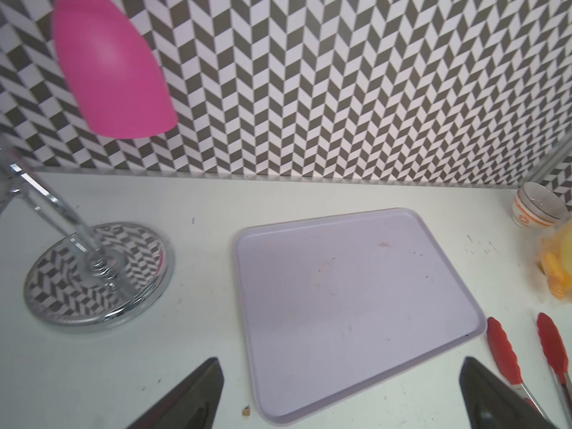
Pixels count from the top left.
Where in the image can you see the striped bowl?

(535, 207)

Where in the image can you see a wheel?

not in frame

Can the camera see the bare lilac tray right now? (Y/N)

Y

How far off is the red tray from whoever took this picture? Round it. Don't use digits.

red tray not found

